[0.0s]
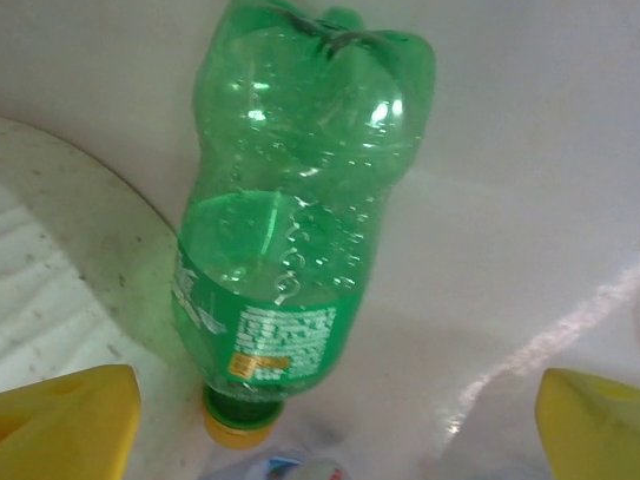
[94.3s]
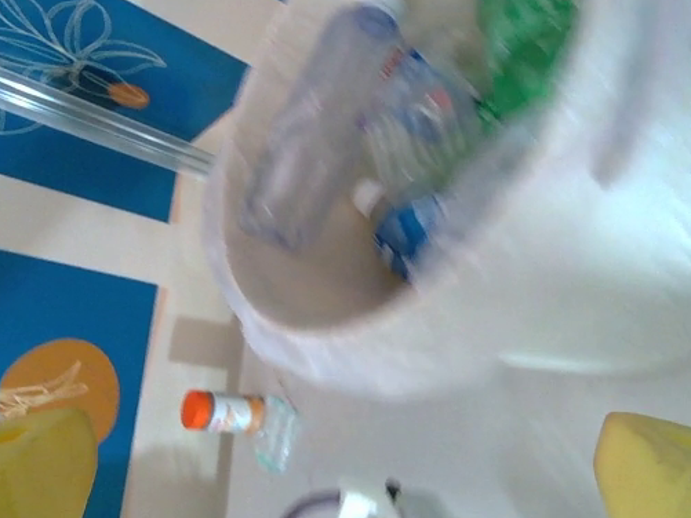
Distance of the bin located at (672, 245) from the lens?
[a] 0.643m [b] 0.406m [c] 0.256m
c

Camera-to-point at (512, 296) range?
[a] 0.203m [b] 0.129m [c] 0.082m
a

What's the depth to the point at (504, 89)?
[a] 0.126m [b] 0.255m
b

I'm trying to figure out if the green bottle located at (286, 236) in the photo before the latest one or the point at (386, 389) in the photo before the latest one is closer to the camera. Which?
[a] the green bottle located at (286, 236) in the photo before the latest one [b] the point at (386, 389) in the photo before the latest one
a

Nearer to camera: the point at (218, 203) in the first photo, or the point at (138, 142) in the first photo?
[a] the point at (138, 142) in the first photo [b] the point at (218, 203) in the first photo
b

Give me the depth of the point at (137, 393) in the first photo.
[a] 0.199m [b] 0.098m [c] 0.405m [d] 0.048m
b

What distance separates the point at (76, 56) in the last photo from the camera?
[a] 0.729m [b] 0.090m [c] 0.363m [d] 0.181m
a

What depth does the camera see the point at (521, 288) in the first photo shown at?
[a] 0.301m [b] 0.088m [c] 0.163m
c

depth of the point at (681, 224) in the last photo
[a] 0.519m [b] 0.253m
b

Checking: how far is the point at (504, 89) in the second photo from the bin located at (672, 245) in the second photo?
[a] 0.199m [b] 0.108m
b

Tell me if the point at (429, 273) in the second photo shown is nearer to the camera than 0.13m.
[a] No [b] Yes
a

